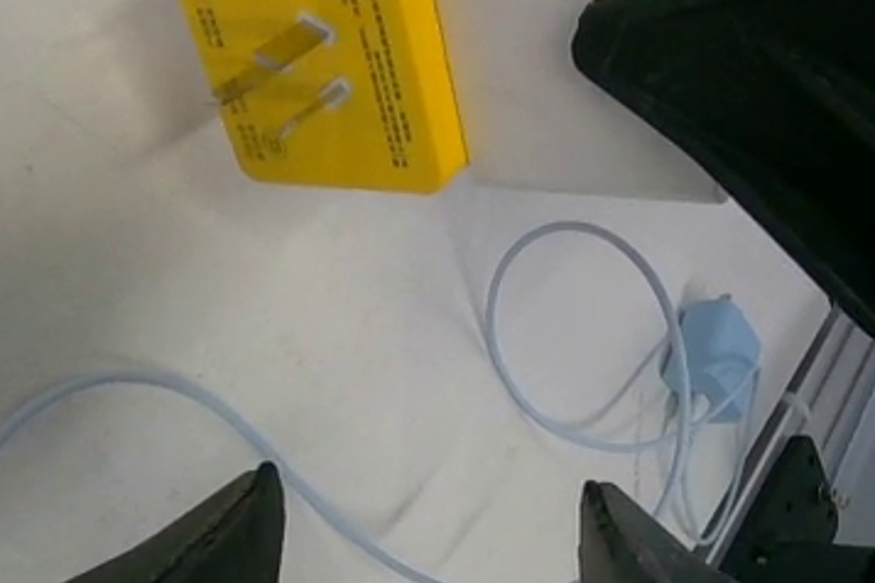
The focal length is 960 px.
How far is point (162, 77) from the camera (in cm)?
26.2
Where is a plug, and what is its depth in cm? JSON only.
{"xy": [719, 334], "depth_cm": 44.0}
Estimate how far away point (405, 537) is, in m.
0.322
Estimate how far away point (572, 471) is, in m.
0.391
